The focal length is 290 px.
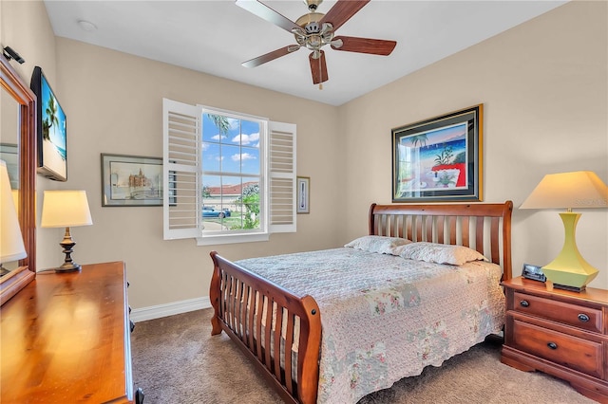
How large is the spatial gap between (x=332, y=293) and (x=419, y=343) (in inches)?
28.1

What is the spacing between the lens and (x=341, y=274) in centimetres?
225

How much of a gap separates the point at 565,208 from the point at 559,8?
65.0 inches

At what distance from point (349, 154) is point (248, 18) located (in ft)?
8.23

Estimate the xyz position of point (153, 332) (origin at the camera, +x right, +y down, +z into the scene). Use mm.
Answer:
(-1484, 1287, 2857)

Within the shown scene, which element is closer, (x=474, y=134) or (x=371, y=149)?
(x=474, y=134)

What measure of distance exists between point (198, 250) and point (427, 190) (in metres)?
2.82

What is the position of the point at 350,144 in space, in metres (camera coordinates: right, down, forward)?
(0.72, -0.90, 4.52)

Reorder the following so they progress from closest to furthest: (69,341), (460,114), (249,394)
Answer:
1. (69,341)
2. (249,394)
3. (460,114)

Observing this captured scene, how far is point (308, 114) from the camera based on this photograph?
175 inches

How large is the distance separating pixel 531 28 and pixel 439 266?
7.33 ft

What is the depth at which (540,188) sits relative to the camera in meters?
2.16

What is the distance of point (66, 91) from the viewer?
2.78 m

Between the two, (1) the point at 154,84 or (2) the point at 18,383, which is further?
(1) the point at 154,84

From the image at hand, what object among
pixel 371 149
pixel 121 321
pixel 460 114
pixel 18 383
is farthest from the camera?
pixel 371 149

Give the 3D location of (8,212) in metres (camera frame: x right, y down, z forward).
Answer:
(-0.84, 0.03, 0.82)

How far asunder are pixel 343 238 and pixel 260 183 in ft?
5.24

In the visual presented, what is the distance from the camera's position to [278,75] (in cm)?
357

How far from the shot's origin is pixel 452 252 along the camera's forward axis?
2533 millimetres

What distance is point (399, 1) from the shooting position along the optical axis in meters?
2.27

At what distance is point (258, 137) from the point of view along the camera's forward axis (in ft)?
13.3

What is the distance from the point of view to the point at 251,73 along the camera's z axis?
3.53 meters

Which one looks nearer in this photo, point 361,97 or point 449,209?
point 449,209
